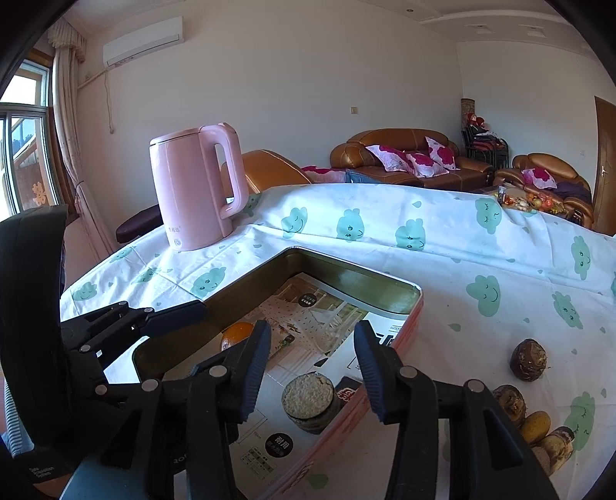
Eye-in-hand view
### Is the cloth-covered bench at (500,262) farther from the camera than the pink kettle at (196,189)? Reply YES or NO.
NO

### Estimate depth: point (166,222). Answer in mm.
381 millimetres

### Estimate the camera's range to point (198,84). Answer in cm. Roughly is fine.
149 centimetres

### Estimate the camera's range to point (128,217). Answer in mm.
1706 millimetres

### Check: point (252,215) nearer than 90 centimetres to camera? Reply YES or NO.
YES

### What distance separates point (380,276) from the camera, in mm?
196 millimetres

